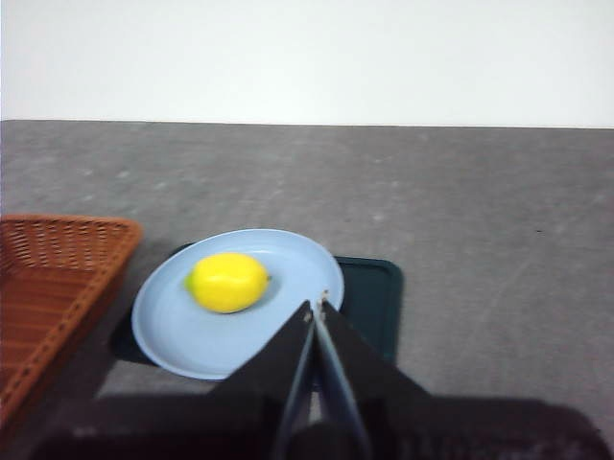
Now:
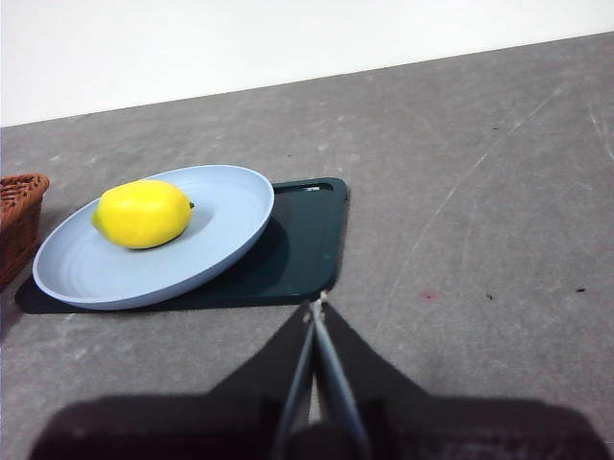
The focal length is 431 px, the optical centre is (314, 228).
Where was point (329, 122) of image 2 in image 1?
[384, 186]
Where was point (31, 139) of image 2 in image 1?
[96, 144]
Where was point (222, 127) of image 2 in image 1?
[281, 170]
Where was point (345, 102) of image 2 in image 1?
[399, 163]
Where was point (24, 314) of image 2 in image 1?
[117, 360]
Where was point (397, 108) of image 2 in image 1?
[448, 184]
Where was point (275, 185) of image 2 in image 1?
[337, 258]
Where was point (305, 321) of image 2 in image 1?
on the gripper
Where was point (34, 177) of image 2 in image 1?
[128, 226]
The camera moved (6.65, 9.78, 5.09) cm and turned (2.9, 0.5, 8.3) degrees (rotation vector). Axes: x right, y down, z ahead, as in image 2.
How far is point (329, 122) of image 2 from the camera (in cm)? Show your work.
In image 1: (384, 186)
Lens distortion: small
Corrected for the turn = (384, 186) rotated by (-2.9, -0.5, -8.3) degrees = (375, 199)
Shift in y = 199 - 122 = 77 px
Pixels from centre = 199 - 228 = -29 px
Depth = (focal length * move down - pixels from centre * move ahead) / shift = (431 * 9.78 - (-29) * 5.09) / 77 = (4215.18 - (-147.61)) / 77 = 4362.79 / 77 = 56.7 cm
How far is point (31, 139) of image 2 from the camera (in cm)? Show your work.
In image 1: (96, 144)
Lens distortion: small
Corrected for the turn = (96, 144) rotated by (-2.9, -0.5, -8.3) degrees = (84, 198)
Shift in y = 198 - 139 = 59 px
Pixels from centre = 198 - 228 = -30 px
Depth = (focal length * move down - pixels from centre * move ahead) / shift = (431 * 9.78 - (-30) * 5.09) / 59 = (4215.18 - (-152.7)) / 59 = 4367.88 / 59 = 74.0 cm
